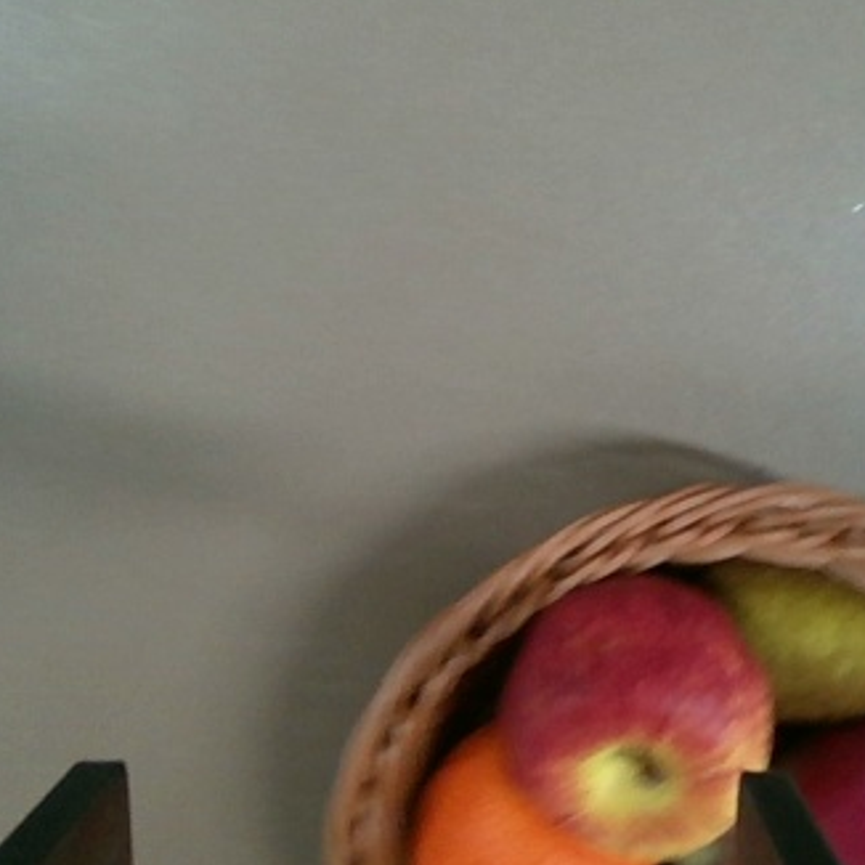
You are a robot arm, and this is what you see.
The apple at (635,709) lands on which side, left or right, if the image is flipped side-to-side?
Left.
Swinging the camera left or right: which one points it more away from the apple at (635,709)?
Left.
